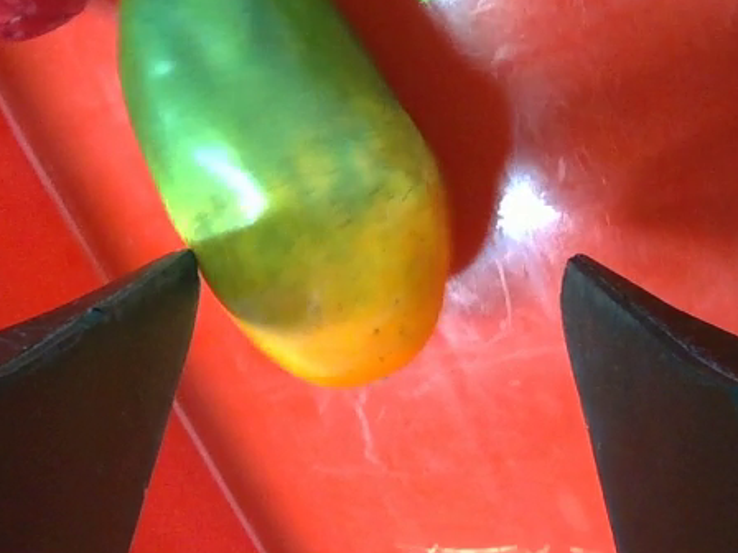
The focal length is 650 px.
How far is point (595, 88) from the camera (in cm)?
15.2
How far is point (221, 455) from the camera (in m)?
0.262
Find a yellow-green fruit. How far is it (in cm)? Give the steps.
Position in the image: (295, 175)
Endpoints: (166, 206), (376, 72)
Apparent size = sqrt((376 - 166)^2 + (206 - 72)^2) = 249 px
Actual size ≈ 5.4 cm
Distance from the camera = focal length * actual size / apparent size = 650 * 5.4 / 249 = 14.1 cm
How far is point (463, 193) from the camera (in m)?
0.176
